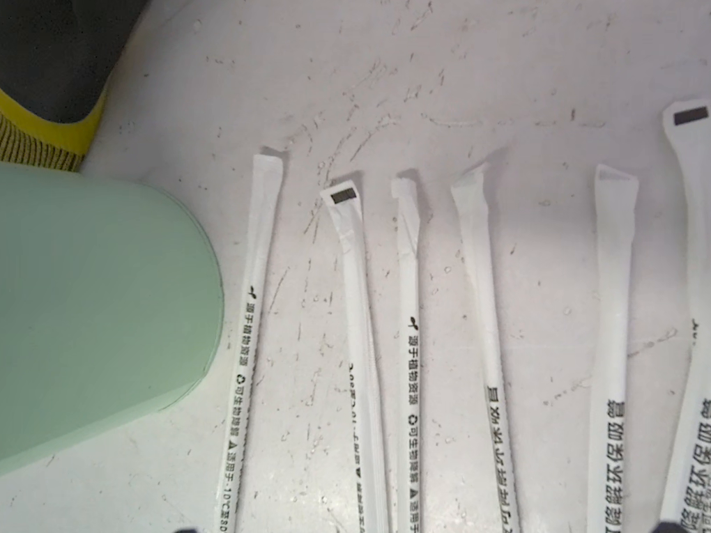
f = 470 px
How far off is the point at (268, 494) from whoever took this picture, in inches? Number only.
8.7

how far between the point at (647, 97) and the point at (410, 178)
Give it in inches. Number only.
3.6

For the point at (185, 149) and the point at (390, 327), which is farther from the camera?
point at (185, 149)

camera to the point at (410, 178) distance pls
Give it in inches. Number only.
7.5

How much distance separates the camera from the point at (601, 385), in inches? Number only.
6.4

